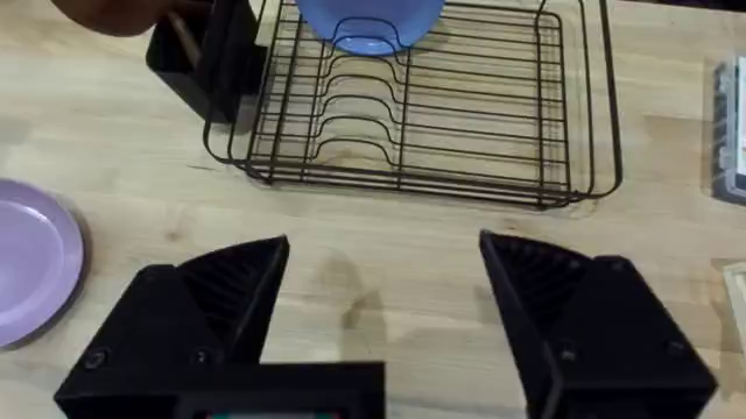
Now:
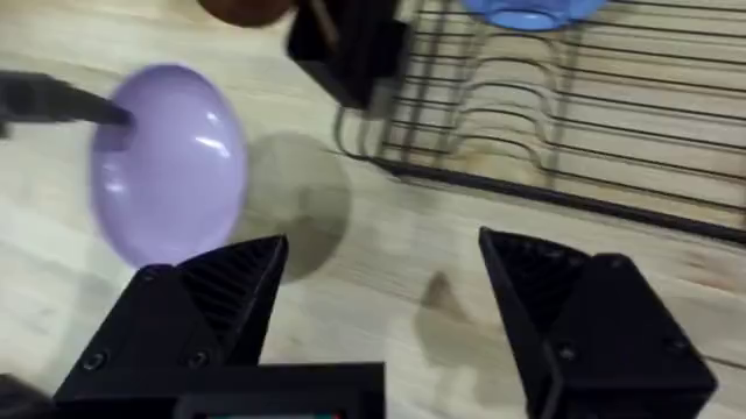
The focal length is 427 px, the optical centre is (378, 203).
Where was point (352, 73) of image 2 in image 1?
[217, 88]
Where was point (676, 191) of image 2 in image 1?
[492, 173]
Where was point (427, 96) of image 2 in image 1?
[289, 110]
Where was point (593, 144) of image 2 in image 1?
[430, 143]
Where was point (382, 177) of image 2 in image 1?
[253, 187]
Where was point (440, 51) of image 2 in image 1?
[297, 72]
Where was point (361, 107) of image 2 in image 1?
[228, 121]
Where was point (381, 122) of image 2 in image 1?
[248, 135]
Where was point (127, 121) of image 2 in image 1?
out of view
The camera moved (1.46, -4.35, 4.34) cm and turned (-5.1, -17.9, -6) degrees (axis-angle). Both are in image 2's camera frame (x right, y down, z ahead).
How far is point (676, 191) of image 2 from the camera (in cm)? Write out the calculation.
Match in image 1: (492, 173)
Lens distortion: small
With the camera's turn undone = (492, 173) rotated by (5.1, 17.9, 6) degrees = (661, 149)
Disparity in y = 149 - 191 = -42 px
Pixels from centre = 149 - 203 = -54 px
Depth = (focal length * move down - pixels from centre * move ahead) / disparity = (427 * (-4.35) - (-54) * 4.34) / (-42) = (-1857.45 - (-234.36)) / (-42) = -1623.09 / (-42) = 38.6 cm
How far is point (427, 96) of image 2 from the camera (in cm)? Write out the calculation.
Match in image 1: (289, 110)
Lens distortion: small
With the camera's turn undone = (289, 110) rotated by (5.1, 17.9, 6) degrees = (436, 69)
Disparity in y = 69 - 96 = -27 px
Pixels from centre = 69 - 203 = -134 px
Depth = (focal length * move down - pixels from centre * move ahead) / disparity = (427 * (-4.35) - (-134) * 4.34) / (-27) = (-1857.45 - (-581.56)) / (-27) = -1275.89 / (-27) = 47.3 cm
